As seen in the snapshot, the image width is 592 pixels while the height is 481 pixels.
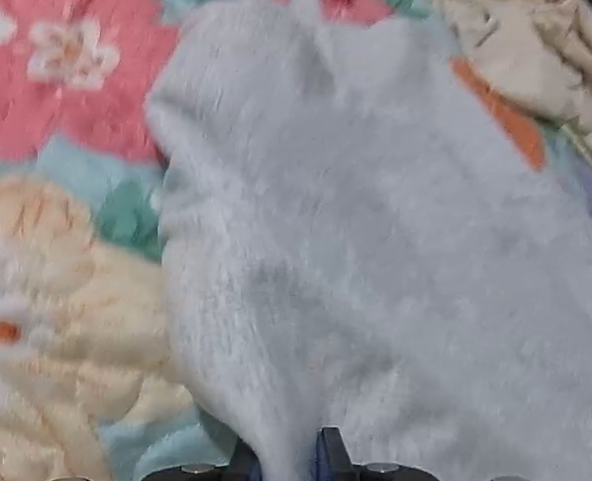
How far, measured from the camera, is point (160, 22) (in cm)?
31.4

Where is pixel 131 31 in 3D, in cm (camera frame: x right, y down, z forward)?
(-8.9, -11.7, 30.0)

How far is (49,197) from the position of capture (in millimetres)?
200

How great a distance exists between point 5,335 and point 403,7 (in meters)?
0.489

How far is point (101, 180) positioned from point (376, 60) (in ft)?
0.783

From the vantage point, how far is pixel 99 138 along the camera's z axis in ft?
0.831

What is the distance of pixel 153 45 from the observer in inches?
11.91

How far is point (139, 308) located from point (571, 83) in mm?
585

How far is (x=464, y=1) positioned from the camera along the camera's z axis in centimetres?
63.5

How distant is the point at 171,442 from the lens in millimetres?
170

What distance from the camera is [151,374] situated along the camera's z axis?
172 millimetres

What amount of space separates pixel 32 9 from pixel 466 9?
436mm

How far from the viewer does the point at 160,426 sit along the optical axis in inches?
6.65

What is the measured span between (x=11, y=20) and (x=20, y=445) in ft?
0.729

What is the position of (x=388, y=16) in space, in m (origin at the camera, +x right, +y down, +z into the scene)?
(0.084, -0.205, 0.503)

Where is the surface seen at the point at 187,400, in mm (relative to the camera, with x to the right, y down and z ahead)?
(-33, 49, 174)

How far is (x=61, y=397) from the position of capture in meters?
0.160

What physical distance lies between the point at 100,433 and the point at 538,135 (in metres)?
0.487
